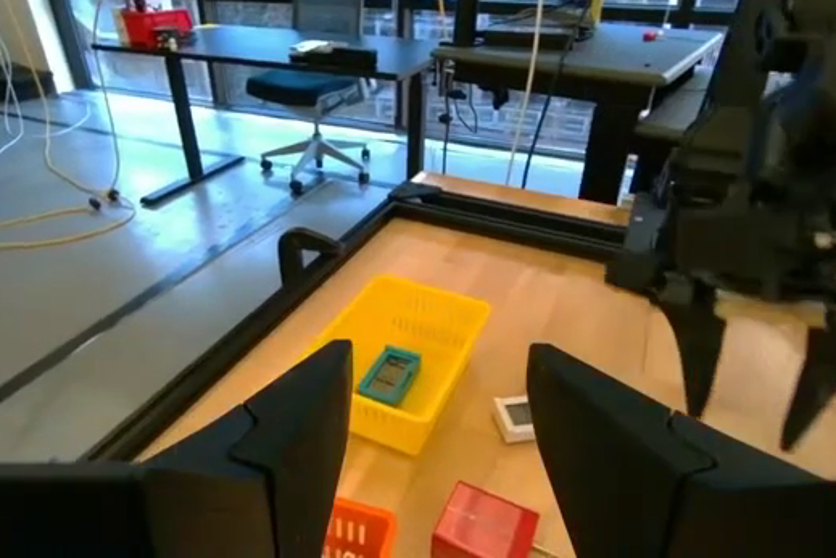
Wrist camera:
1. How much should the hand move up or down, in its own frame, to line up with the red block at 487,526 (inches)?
7.8 in down
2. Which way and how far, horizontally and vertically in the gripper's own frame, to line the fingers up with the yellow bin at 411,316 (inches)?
0.4 in to the right, 6.0 in down
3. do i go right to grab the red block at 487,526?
yes
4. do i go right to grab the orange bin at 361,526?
no
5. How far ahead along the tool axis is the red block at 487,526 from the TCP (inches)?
about 5.9 in
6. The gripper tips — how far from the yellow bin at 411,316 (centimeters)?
about 38.9 cm
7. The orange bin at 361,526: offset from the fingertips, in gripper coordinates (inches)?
1.0 in to the left, 7.1 in down, 5.1 in forward
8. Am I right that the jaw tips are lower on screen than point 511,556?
no
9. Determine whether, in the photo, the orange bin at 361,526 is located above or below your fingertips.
below
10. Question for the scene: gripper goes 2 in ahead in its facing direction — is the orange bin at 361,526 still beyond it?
yes
